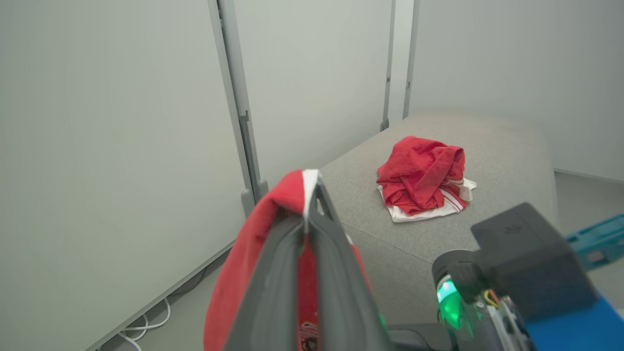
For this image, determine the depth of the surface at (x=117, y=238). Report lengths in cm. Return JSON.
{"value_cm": 54.6}
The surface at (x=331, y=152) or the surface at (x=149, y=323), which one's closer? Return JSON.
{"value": "surface at (x=149, y=323)"}
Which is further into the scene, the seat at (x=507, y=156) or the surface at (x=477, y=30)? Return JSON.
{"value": "surface at (x=477, y=30)"}
